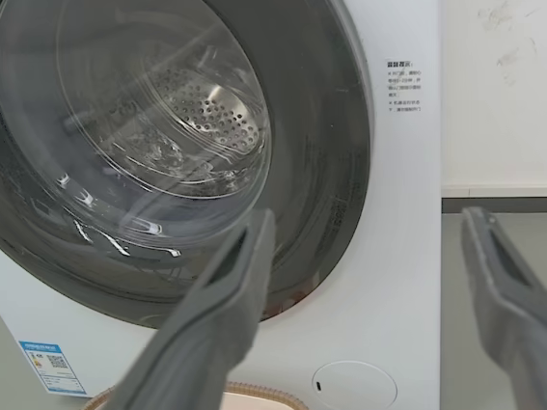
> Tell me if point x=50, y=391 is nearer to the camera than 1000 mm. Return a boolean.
True
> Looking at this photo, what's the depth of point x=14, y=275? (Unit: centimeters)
68.3 cm
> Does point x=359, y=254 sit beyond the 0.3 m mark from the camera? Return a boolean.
True
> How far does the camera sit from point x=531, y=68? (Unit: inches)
35.2 in
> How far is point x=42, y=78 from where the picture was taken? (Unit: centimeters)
57.3 cm
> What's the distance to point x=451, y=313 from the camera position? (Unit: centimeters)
82.8 cm
